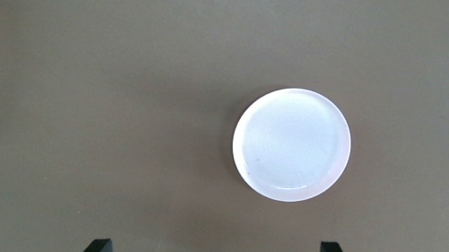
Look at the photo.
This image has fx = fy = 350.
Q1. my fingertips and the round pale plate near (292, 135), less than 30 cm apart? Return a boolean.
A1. false

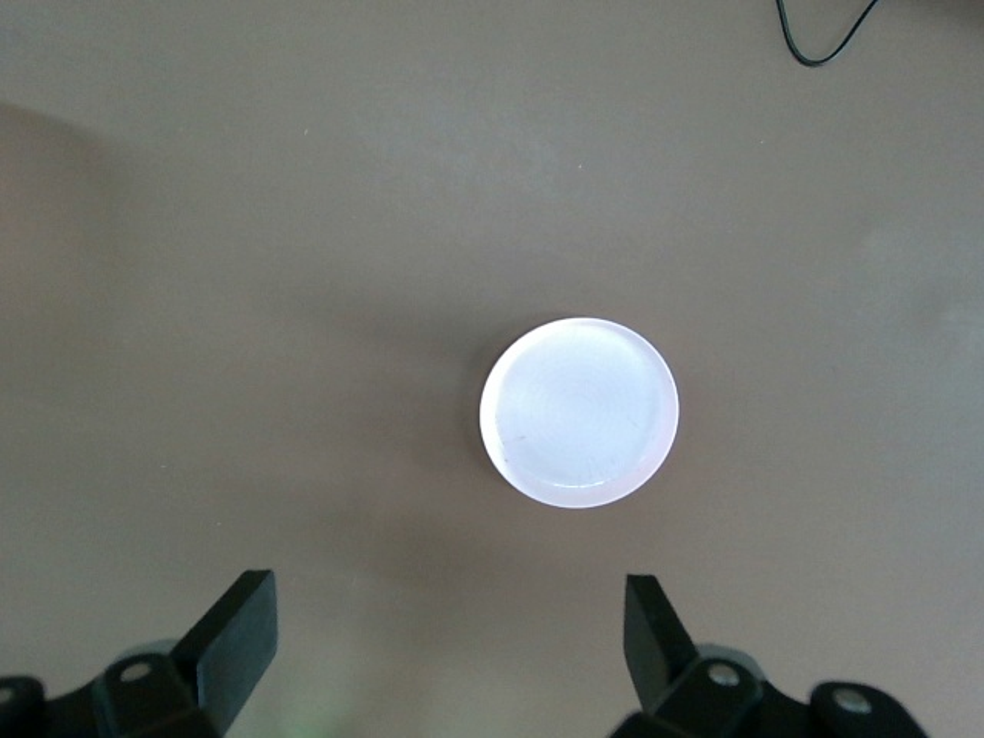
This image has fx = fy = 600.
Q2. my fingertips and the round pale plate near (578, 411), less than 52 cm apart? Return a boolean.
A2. true

